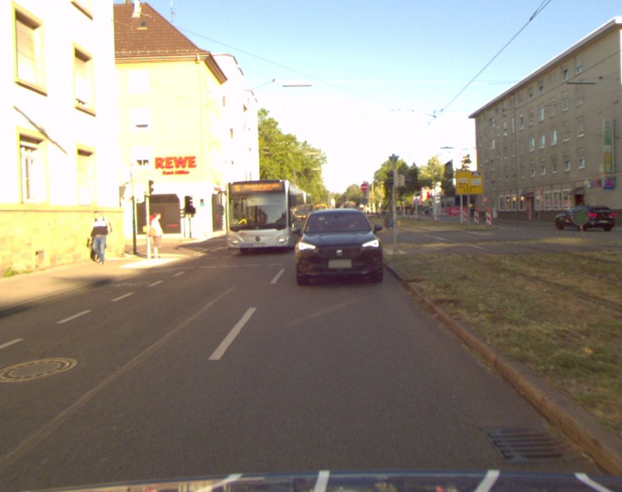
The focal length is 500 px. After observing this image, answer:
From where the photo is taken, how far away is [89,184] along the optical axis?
18.1 meters

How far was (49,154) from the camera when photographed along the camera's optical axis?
15287 millimetres

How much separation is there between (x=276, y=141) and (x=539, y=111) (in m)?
41.0

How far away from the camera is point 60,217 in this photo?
617 inches

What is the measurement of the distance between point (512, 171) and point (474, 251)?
4620cm

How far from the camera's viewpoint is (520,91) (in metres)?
53.9

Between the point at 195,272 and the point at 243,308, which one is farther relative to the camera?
the point at 195,272

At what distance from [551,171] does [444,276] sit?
42.8 meters

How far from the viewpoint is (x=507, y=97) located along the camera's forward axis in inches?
2268

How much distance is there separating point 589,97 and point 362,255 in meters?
38.2

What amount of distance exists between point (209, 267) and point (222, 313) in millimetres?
8031

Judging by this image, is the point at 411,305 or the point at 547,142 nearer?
the point at 411,305

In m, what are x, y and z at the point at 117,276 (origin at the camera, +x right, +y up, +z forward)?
(-5.56, -0.84, 14.73)

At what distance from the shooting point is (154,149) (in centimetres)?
3663

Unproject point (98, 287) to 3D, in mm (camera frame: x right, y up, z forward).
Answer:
(-5125, -990, 12320)

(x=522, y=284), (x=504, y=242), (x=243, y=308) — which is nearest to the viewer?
(x=243, y=308)

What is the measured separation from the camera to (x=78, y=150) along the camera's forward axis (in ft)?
55.7

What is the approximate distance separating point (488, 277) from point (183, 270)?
31.1 feet

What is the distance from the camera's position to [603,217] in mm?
29130

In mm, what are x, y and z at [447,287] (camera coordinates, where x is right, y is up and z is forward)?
(2443, -722, 8857)

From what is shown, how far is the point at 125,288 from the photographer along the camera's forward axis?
12.4m

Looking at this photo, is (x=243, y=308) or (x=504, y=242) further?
(x=504, y=242)

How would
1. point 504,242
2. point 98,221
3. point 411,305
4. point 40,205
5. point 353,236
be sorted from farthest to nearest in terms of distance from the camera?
point 504,242
point 98,221
point 40,205
point 353,236
point 411,305
